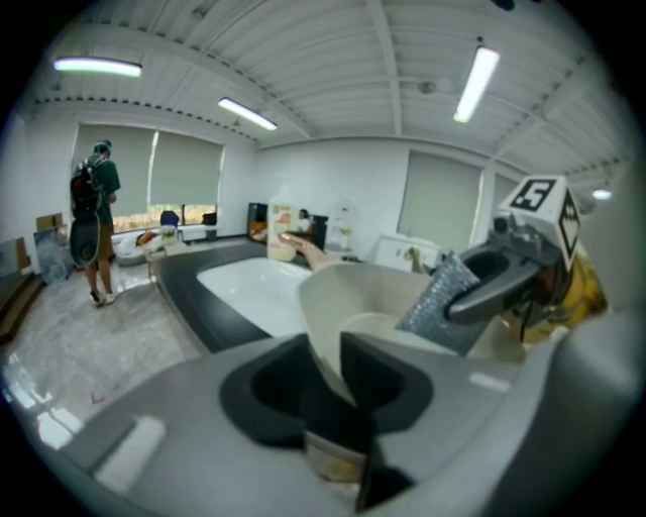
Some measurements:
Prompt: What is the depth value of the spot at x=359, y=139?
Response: Its depth is about 2.68 m.

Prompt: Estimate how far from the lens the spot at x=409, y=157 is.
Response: Looks like 2.45 m.

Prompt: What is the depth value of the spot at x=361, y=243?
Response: I'd say 3.06 m.

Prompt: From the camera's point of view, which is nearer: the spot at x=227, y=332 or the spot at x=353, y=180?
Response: The spot at x=227, y=332 is closer to the camera.

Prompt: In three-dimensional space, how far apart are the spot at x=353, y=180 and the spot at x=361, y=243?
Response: Roughly 1.33 m in a straight line.

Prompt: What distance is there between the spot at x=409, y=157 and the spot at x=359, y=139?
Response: Best guess: 1.07 m.

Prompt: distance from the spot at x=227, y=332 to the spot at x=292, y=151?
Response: approx 4.13 m

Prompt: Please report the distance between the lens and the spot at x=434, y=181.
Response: 2.37 m.

